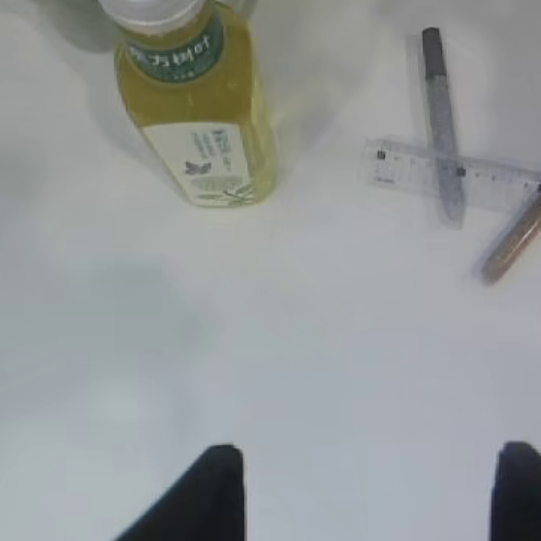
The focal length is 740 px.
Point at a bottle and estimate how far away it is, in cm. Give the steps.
Location: (189, 81)
Opposite edges: (122, 97), (255, 62)
Apparent size = sqrt((255 - 122)^2 + (97 - 62)^2) = 138 px
Real size ≈ 6.1 cm
Depth = focal length * real size / apparent size = 740 * 6.1 / 138 = 32.7 cm
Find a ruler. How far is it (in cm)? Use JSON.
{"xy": [399, 167], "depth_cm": 46.1}
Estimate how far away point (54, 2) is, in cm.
45.2
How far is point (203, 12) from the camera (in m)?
0.280
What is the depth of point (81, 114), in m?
0.462
